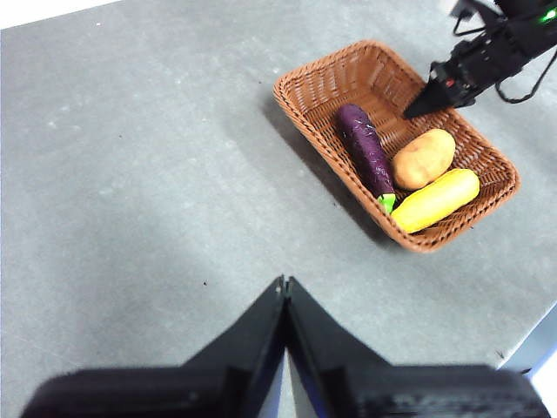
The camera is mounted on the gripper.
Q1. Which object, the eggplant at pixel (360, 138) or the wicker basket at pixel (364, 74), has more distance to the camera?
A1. It would be the wicker basket.

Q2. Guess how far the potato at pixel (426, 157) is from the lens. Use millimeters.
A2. Depth: 479 mm.

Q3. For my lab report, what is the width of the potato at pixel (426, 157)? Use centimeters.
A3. Something like 5.4 cm.

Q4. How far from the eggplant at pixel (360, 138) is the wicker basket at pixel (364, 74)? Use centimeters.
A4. approx 14.6 cm

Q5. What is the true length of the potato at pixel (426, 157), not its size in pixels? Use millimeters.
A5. Around 90 mm long.

